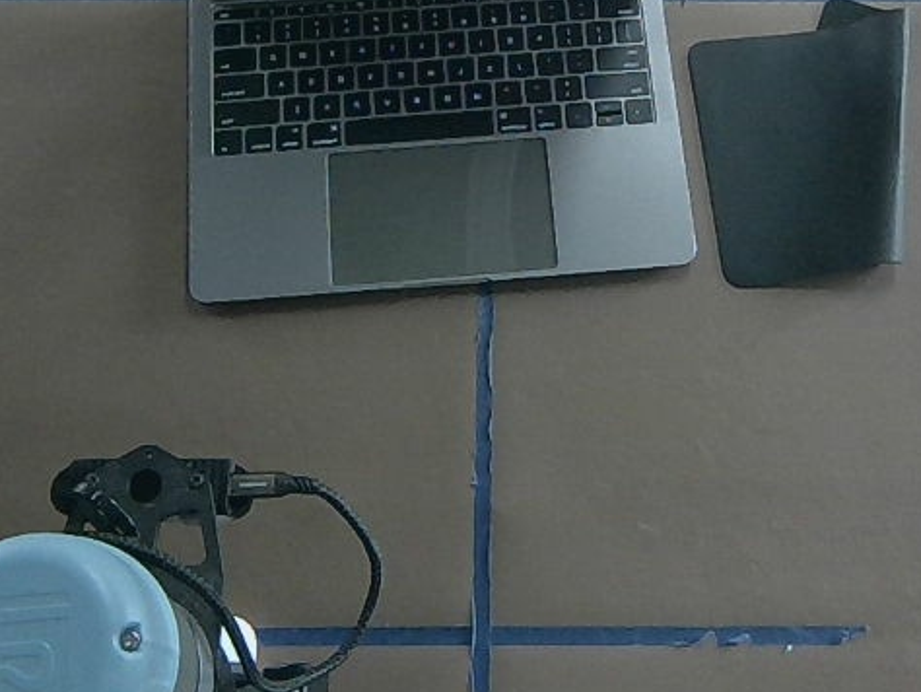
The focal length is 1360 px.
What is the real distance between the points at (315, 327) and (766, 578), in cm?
30.0
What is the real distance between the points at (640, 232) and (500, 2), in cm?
18.0
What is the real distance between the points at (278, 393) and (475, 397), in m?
0.12
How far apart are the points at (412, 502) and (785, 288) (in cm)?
25.7
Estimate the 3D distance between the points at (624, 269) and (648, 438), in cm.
10.2
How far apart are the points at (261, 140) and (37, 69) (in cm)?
15.7
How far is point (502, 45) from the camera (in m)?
0.87
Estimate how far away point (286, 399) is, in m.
0.80
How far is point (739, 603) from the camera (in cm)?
76.5
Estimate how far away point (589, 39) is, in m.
0.88
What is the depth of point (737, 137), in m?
0.86
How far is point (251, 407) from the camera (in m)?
0.80
